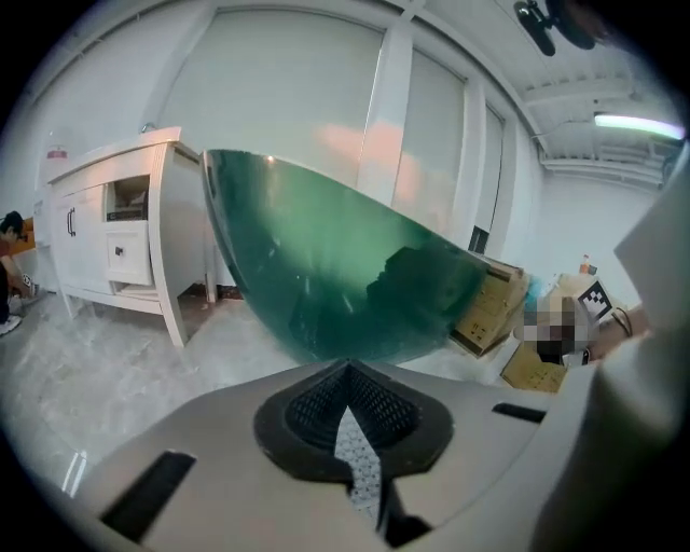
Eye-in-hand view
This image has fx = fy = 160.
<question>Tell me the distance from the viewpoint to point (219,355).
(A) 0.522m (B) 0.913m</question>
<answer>(A)</answer>
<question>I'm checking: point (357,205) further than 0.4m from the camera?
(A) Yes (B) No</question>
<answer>(B)</answer>
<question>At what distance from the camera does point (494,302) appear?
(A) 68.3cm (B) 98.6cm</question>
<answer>(A)</answer>
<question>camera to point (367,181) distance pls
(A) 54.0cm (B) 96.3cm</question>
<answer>(B)</answer>
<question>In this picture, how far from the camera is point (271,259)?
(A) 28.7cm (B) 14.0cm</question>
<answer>(A)</answer>
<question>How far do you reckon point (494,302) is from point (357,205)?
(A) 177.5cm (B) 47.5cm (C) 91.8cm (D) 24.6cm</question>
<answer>(C)</answer>
